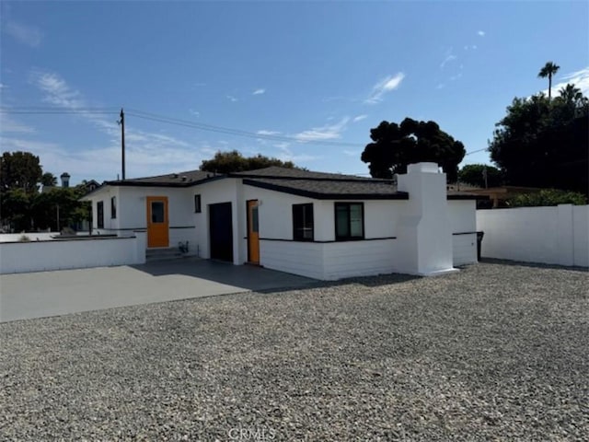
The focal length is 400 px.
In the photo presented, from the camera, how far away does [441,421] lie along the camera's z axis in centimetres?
309

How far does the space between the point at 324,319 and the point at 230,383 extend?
263 centimetres

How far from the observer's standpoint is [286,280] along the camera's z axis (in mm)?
10031

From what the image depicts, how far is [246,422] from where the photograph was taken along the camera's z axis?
3135mm

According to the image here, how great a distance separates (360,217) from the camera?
10.8 m

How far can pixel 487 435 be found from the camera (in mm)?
2885

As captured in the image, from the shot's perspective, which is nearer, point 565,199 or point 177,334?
point 177,334

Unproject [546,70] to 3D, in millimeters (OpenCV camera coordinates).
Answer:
(25555, -15277, 40531)

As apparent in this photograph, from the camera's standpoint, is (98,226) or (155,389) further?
(98,226)

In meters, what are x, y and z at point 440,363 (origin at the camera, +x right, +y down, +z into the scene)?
(1.58, 1.54, 4.32)

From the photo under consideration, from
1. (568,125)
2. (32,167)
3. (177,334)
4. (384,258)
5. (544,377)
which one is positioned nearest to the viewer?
(544,377)

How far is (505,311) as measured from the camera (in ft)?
21.5

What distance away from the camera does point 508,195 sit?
21.9 meters

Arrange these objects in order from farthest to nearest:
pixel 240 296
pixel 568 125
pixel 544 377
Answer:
1. pixel 568 125
2. pixel 240 296
3. pixel 544 377

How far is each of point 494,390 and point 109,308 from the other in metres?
6.39

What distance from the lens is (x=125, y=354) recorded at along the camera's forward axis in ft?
15.6

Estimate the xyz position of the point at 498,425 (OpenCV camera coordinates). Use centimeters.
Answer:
(154, 154, 301)

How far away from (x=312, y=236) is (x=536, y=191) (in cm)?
1870

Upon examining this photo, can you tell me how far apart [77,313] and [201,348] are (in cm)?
328

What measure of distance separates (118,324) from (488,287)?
24.1 feet

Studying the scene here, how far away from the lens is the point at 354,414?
3217 millimetres

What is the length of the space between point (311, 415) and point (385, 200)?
838 cm

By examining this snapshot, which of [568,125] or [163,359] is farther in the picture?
[568,125]
